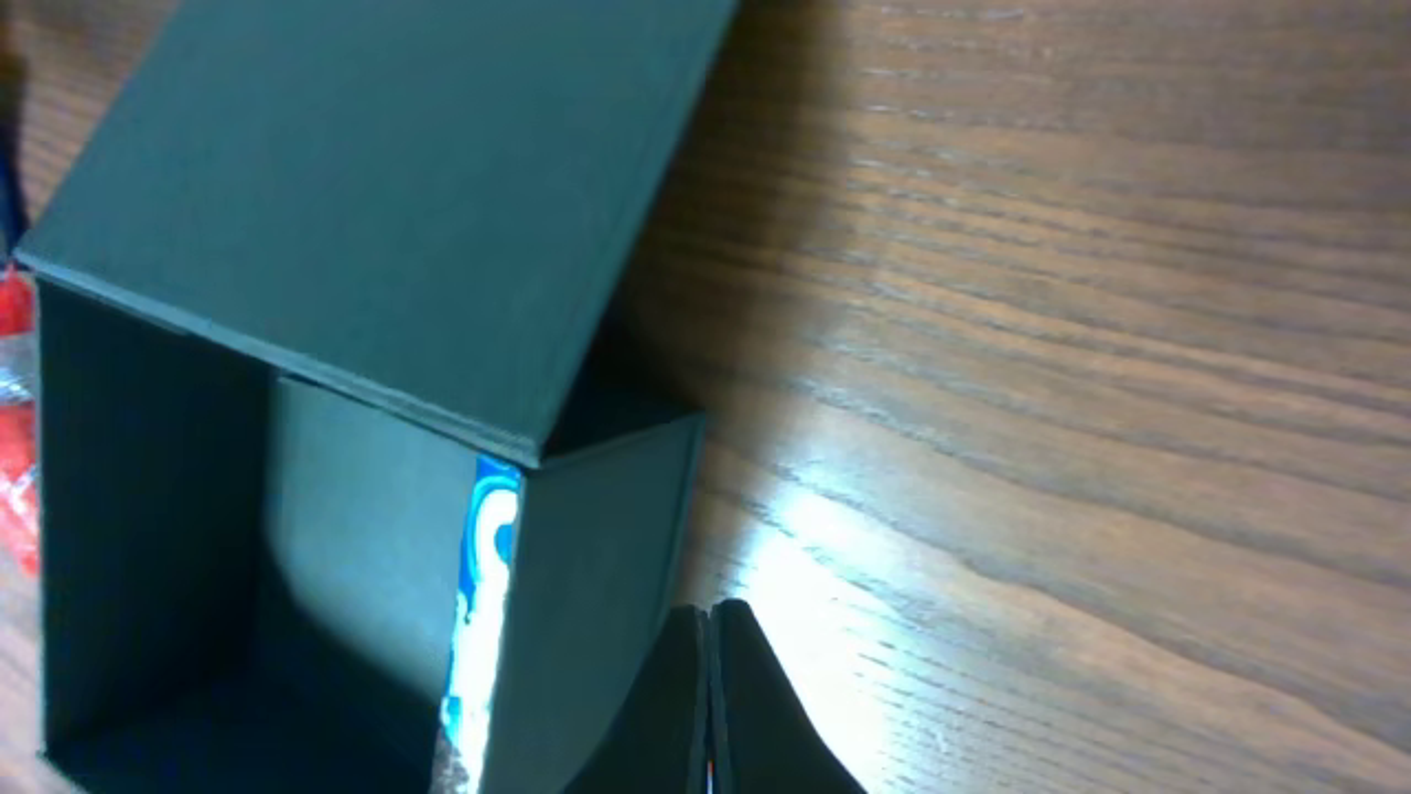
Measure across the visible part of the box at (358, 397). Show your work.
True size: about 20.1 cm
Endpoints: (42, 397), (664, 397)
Apparent size = 664 - 42 = 622 px
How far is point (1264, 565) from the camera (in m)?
0.158
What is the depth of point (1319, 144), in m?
0.145
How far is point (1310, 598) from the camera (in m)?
0.155
